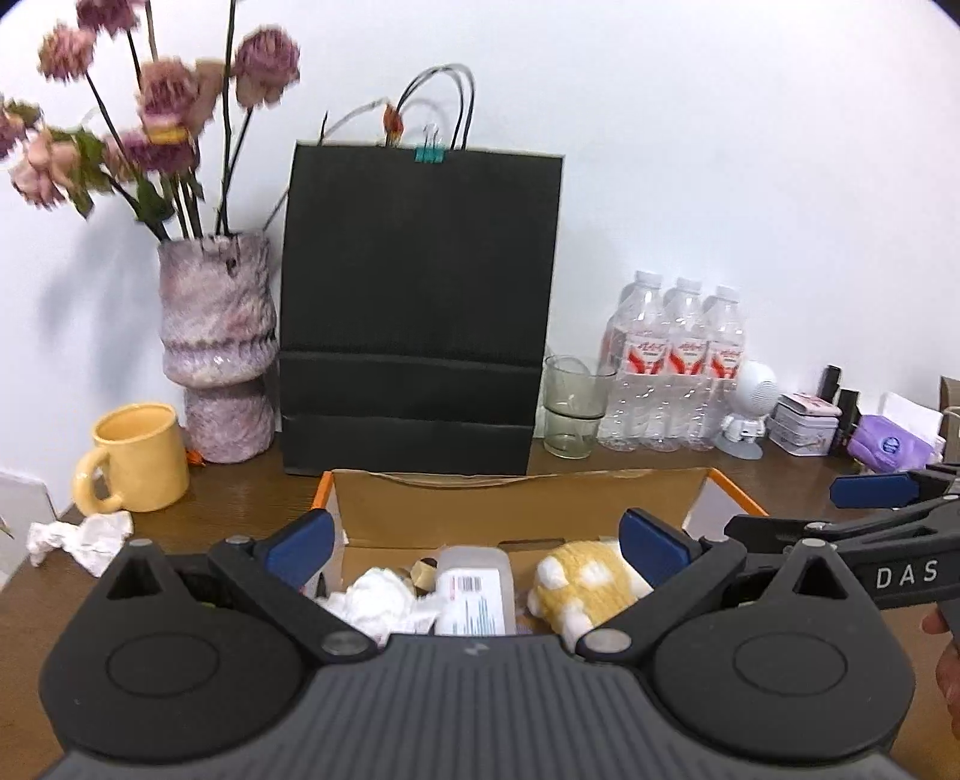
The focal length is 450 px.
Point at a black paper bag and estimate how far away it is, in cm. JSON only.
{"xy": [420, 300], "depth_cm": 40.1}
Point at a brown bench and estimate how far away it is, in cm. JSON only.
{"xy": [240, 497], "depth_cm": 38.3}
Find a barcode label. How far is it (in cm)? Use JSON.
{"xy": [474, 586], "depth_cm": 21.8}
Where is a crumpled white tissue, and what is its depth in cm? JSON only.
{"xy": [377, 599], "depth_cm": 20.0}
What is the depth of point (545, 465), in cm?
51.6
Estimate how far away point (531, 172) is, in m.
0.365
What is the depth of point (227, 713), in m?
0.039
